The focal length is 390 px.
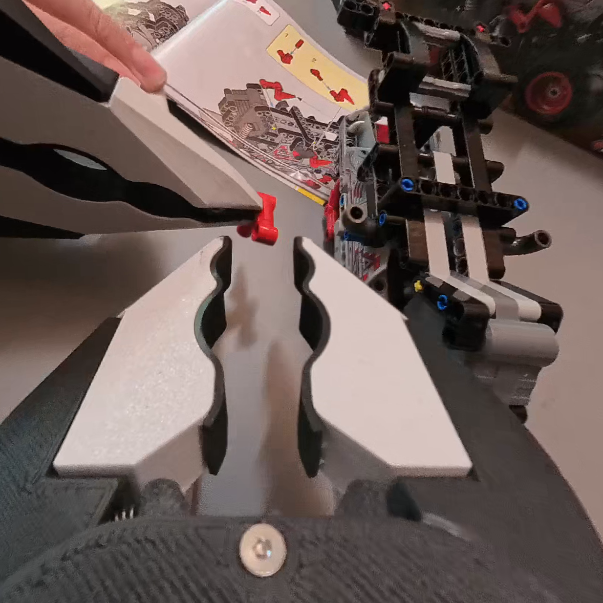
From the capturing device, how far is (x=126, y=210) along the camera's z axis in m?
0.130

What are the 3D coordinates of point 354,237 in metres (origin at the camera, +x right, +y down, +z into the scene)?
(0.021, -0.028, 0.166)

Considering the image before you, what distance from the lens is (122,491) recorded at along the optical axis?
0.061 m

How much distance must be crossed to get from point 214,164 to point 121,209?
3.6 cm

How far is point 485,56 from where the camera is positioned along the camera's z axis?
6.76 inches

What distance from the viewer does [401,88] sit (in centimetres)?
16.8

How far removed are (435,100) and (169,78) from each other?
16.4 centimetres

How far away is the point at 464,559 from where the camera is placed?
0.176 ft

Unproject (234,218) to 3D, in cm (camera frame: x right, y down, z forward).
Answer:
(-2.7, -3.2, 14.6)

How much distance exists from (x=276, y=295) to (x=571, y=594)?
16.2 cm

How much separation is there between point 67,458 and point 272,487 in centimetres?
12.1

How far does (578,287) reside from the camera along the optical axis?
26.5 centimetres

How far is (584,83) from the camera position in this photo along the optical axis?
291 mm

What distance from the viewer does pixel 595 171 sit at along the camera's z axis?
32.2 cm

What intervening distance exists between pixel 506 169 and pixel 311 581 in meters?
0.315

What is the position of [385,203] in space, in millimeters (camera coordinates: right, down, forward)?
(31, -39, 156)

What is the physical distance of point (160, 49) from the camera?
23.5 cm
